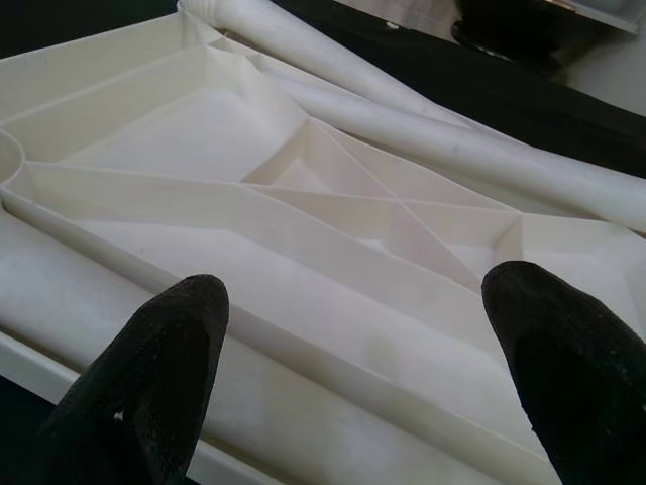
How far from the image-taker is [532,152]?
1.088 feet

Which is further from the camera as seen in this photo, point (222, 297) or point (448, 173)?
point (448, 173)

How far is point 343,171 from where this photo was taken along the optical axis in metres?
0.291

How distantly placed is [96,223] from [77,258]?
0.190 feet

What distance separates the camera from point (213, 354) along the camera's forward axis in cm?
8.9

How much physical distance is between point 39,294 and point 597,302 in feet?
0.560

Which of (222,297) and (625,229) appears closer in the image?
(222,297)

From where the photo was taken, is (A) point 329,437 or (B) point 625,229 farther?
(B) point 625,229

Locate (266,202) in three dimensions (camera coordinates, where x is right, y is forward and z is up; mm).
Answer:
(-32, 242, 23)

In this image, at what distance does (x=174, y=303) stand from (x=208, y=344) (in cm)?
1.2

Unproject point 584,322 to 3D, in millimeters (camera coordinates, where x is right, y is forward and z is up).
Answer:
(45, 70, -14)

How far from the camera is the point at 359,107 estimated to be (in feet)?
1.120

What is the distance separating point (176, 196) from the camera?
23.3cm

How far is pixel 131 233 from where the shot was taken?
0.735ft

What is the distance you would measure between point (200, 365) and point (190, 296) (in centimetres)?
1.4

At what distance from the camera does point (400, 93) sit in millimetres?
361

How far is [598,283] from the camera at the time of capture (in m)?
0.311

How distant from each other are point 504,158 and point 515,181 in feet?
0.067

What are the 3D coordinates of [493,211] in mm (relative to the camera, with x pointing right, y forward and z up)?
(123, 297, 22)

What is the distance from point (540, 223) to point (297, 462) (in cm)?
26.0

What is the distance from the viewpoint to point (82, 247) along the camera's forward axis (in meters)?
0.185

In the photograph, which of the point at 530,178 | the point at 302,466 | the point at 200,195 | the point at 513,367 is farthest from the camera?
the point at 530,178

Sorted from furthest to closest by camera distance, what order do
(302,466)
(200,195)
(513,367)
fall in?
(200,195) > (302,466) > (513,367)
